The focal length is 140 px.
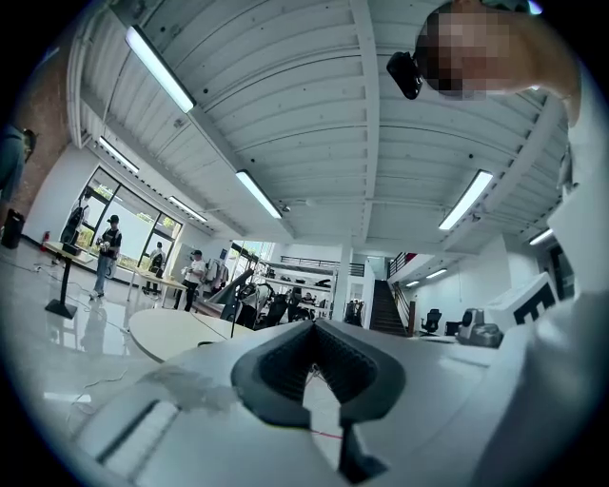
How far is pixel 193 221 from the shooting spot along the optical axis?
3.451 metres

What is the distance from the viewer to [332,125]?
1.096m

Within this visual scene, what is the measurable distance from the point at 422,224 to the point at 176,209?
569.4cm

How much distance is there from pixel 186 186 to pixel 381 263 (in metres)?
6.323

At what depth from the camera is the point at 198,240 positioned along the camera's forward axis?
370.8cm

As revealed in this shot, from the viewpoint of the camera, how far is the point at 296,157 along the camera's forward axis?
1516mm

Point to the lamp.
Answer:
(234, 299)

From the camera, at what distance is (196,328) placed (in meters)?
0.687

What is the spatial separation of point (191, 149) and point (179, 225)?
287.7cm

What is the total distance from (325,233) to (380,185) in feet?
5.513

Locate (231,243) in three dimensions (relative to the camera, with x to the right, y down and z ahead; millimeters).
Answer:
(-2532, -105, 4538)

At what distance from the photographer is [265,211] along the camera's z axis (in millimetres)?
2762

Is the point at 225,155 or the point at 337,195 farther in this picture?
the point at 337,195

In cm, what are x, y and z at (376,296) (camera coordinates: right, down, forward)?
(260.9, 184.3, 489.6)

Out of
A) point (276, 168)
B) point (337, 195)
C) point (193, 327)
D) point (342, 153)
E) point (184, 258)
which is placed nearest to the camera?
point (193, 327)

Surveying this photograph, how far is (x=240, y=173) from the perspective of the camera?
4.837 feet

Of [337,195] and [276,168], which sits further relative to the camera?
[337,195]

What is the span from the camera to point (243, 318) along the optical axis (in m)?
1.681
